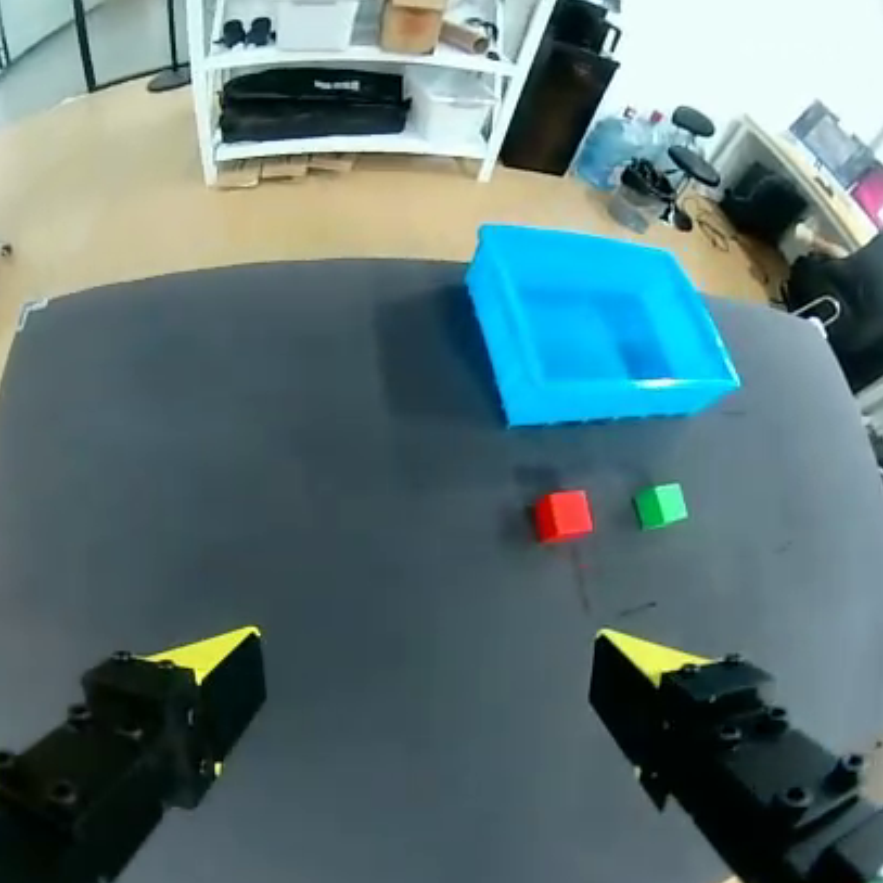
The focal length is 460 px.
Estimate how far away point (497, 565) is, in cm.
31.5
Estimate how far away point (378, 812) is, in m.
0.237
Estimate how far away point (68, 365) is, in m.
0.295
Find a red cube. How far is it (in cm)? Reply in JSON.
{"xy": [560, 515], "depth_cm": 30.8}
